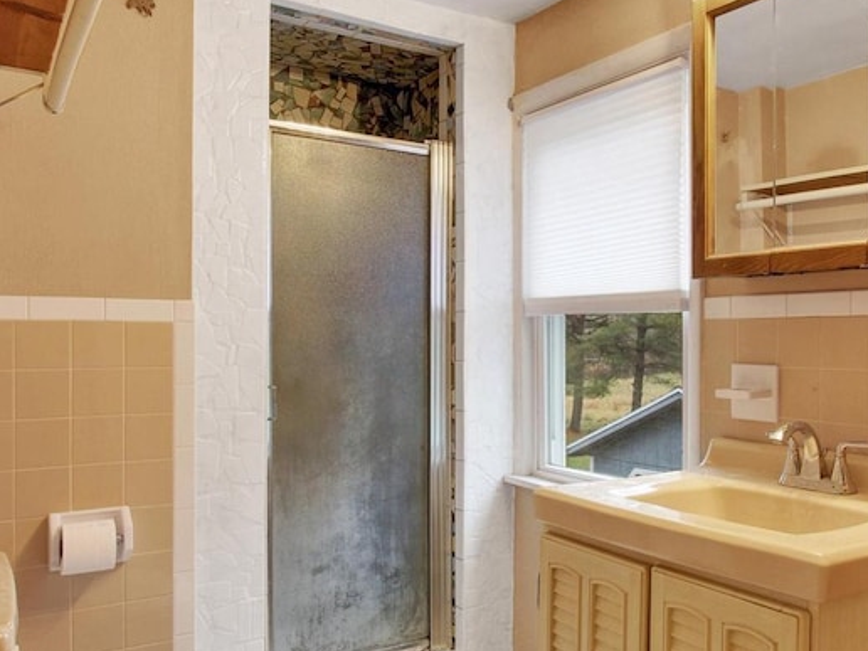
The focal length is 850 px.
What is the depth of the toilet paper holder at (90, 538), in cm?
210.4
